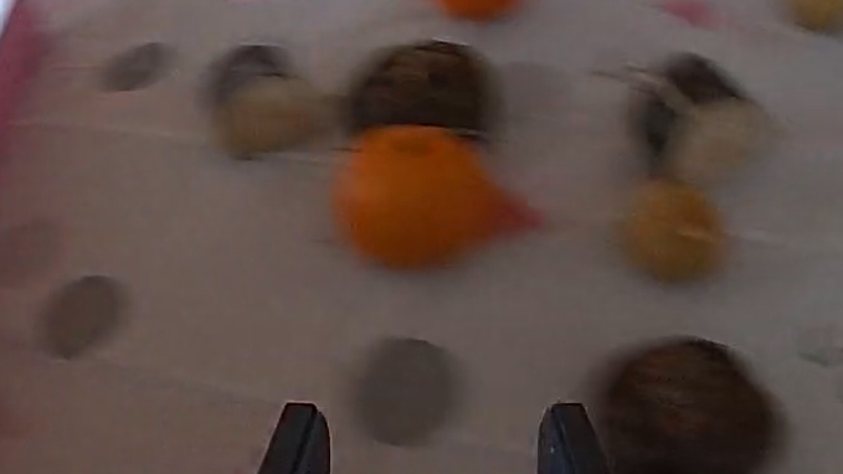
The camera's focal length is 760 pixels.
<question>If every pixel's y is replaced by the image height minus y, which side of the dark round fruit near (685, 427) does the orange near (417, 197) land on, left or right?
A) right
B) left</question>
<answer>B</answer>
<question>If the orange near (417, 197) should be pushed away from the dark round fruit near (685, 427), do the fingers go on its left or right side in the camera image?
A) right
B) left</question>
<answer>A</answer>
<question>Moving your eyes upward from the bottom of the picture, which do you hit first: the orange near (417, 197) or the dark round fruit near (685, 427)?
A) the dark round fruit
B) the orange</question>
<answer>A</answer>
